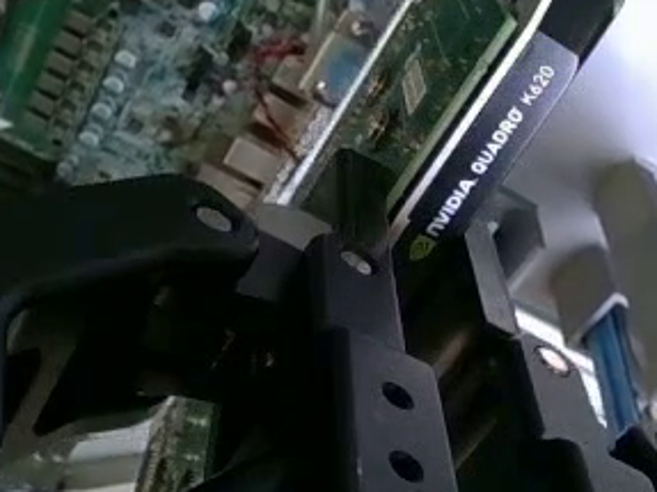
What's the depth to the point at (463, 339)? Round it. Spell it out.
twelve centimetres

Camera-wise, the point at (360, 94) or the point at (463, 328), which is closer?
the point at (463, 328)

Is the point at (204, 26) farther from the camera than the gpu near (497, 88), or is it the other way around?
the point at (204, 26)

Can you see whether the point at (502, 78) or the point at (268, 10) is farther from the camera?
the point at (268, 10)

If I'm looking through this camera, how far away is the point at (539, 106)? Round it. Spell it out.
thirteen centimetres

From the gpu near (497, 88), how far is the point at (463, 339)? Round it. Spell it out.
four centimetres

